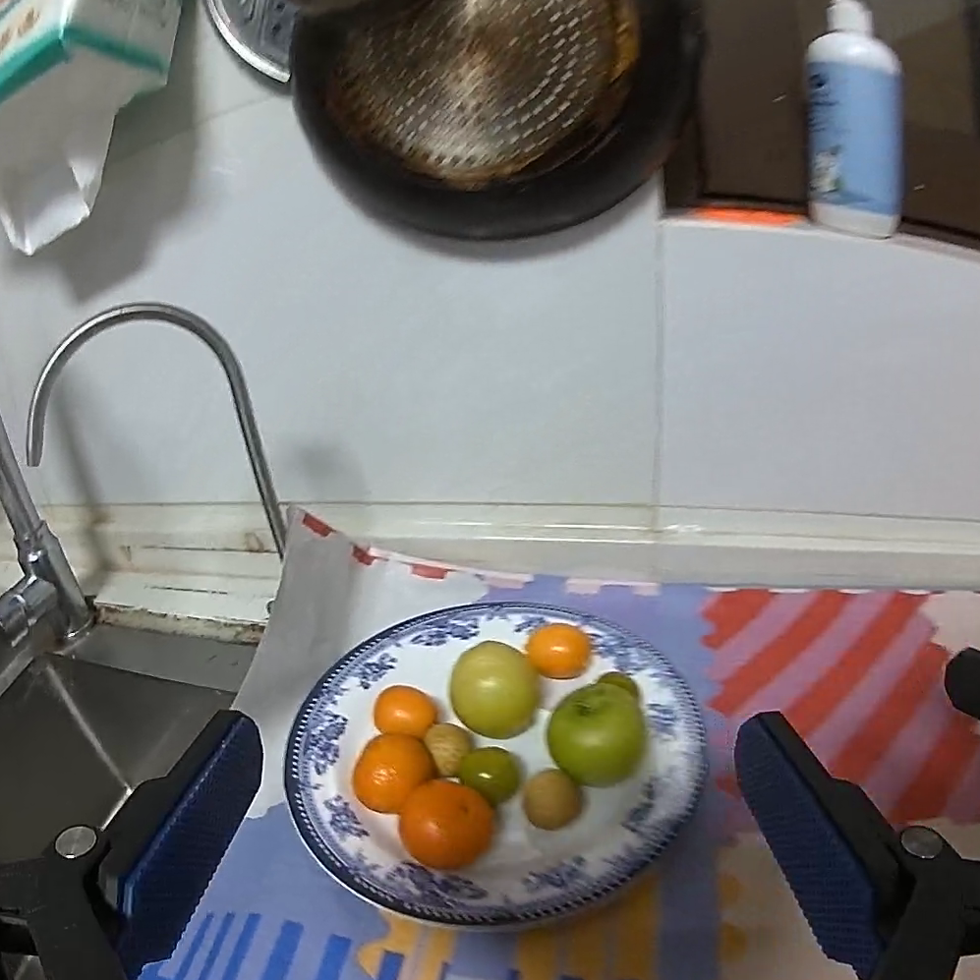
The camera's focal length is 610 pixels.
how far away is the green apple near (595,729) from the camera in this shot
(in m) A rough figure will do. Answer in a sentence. From the viewpoint of this photo, the green apple near (595,729) is 0.26 m away.
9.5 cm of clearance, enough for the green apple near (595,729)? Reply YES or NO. YES.
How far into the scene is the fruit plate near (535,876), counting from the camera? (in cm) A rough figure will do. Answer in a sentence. The fruit plate near (535,876) sits 23 cm from the camera.
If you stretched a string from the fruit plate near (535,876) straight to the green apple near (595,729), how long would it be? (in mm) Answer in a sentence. The Euclidean distance from the fruit plate near (535,876) to the green apple near (595,729) measures 71 mm.
